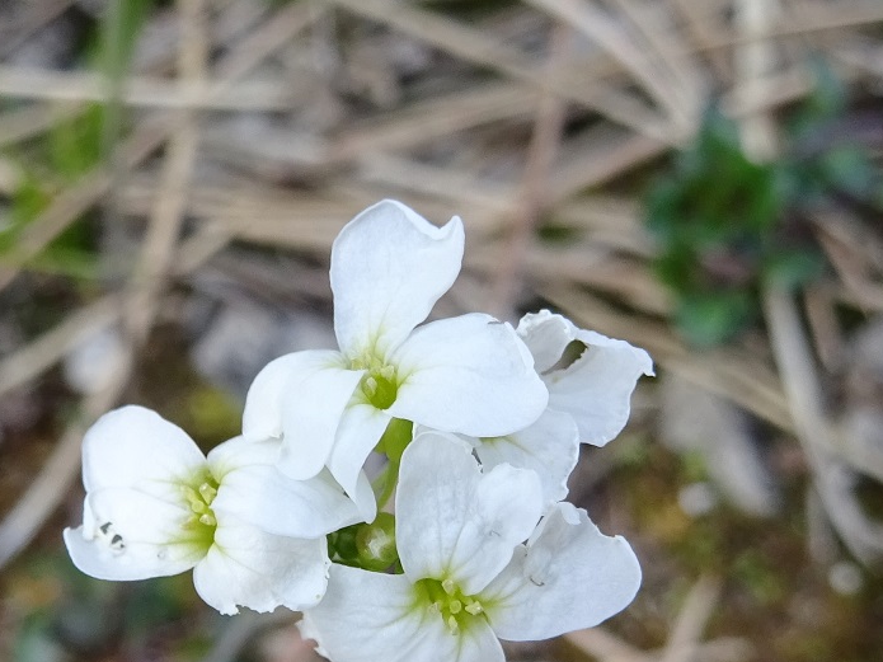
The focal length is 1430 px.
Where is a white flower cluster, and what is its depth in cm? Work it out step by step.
Pixel: (438, 480)
Opposite edges: (71, 541), (625, 423)
Size in pixels = √((625 − 71)² + (541 − 423)²) = 566 px
Actual size ≈ 2.7 cm
Distance from the camera = focal length × actual size ÷ size in pixels = 1430 × 2.7 ÷ 566 = 6.8 cm
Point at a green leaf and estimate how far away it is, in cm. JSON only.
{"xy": [714, 317], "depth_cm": 10.6}
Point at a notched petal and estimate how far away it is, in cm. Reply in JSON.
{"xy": [389, 276], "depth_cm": 7.1}
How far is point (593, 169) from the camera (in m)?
0.115
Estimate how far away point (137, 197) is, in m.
0.120
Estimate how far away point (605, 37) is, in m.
0.116
